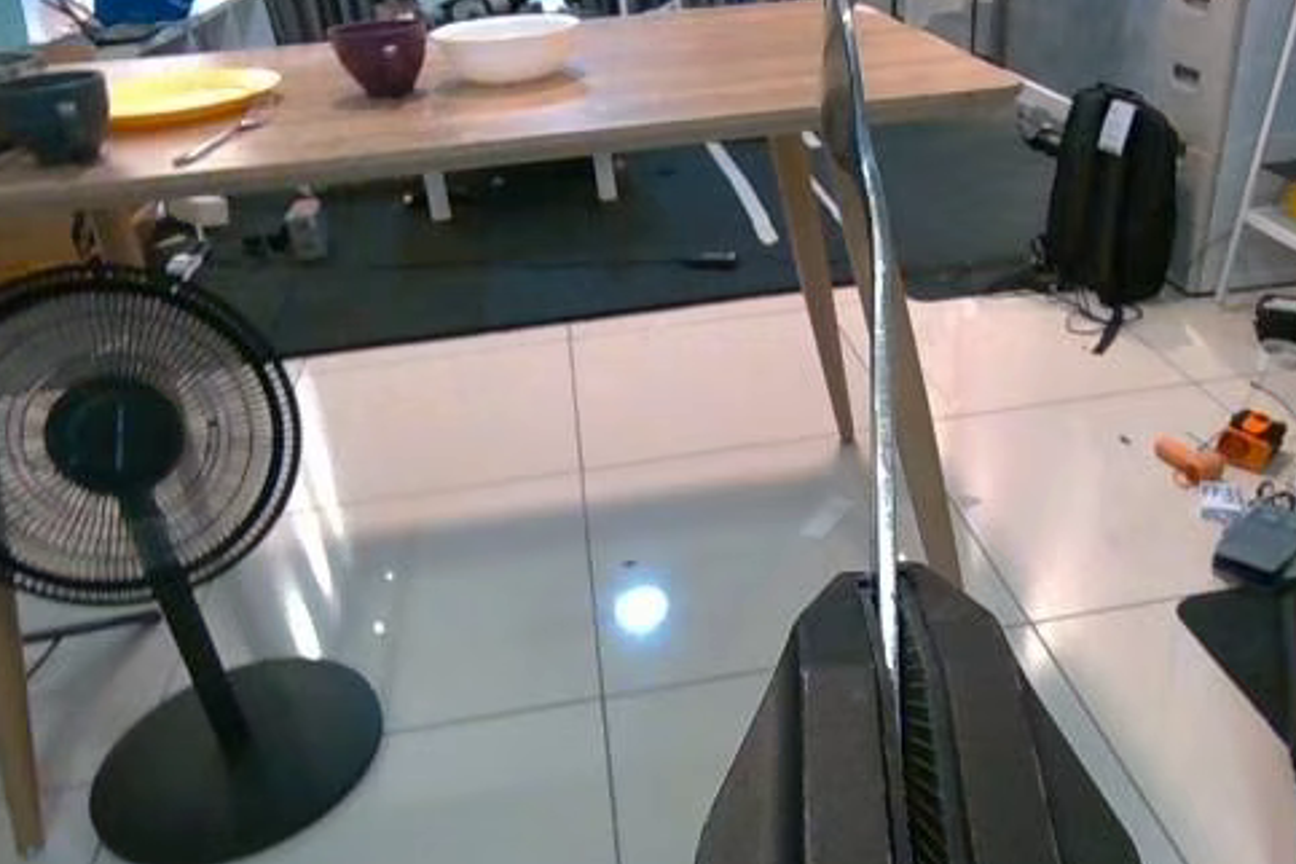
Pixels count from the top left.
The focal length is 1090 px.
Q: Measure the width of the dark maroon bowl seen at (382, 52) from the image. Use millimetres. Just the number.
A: 74
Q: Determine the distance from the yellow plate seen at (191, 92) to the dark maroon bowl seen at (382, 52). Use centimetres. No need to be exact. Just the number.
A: 19
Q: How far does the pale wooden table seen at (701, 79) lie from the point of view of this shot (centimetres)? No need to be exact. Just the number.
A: 99
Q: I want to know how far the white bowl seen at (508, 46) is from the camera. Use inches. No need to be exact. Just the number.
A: 39
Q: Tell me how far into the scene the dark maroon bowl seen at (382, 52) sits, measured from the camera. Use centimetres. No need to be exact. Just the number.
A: 99
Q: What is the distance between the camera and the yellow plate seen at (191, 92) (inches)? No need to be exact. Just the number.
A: 40
